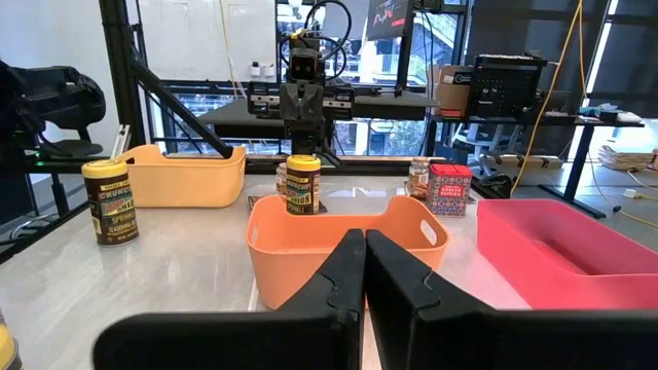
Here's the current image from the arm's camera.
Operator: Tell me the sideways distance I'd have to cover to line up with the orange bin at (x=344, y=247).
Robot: left by 0.008m
